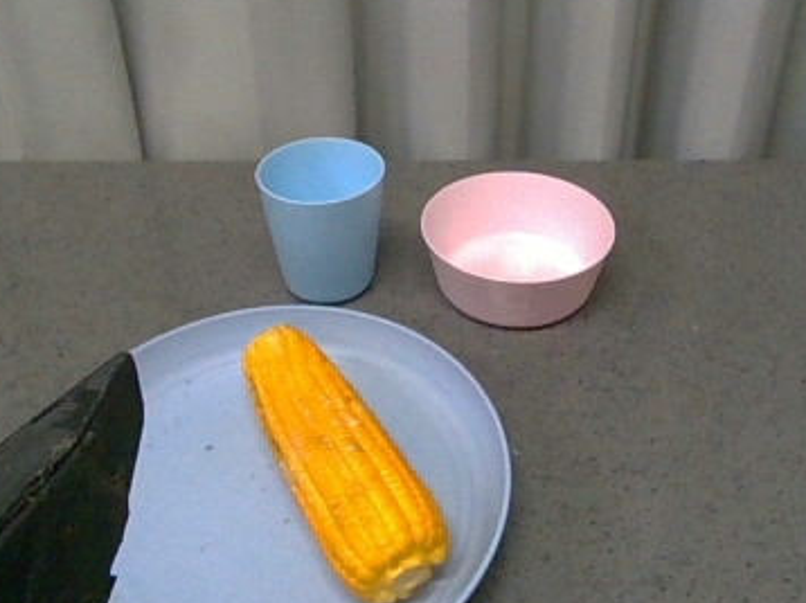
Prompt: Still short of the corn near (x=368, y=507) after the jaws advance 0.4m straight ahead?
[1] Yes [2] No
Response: 2

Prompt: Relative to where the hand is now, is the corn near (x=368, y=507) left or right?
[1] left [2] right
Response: 1

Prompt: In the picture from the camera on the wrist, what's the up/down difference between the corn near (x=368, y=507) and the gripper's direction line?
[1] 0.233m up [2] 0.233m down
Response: 2

